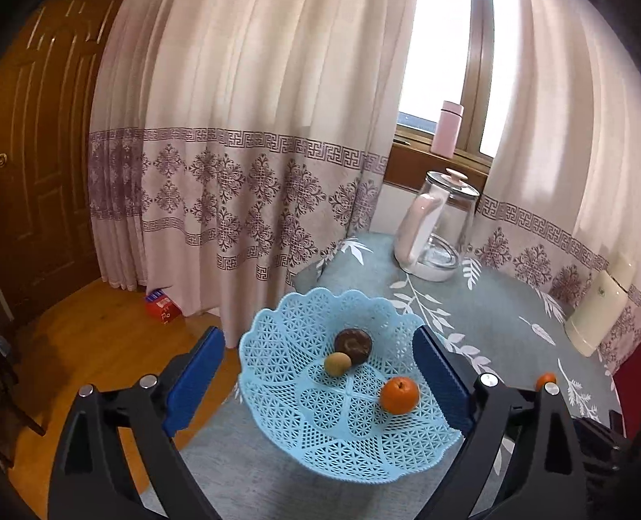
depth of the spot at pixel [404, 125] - 703 mm.
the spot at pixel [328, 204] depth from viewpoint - 656 mm.
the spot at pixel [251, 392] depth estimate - 161 mm.
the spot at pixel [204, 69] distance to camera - 595 mm.
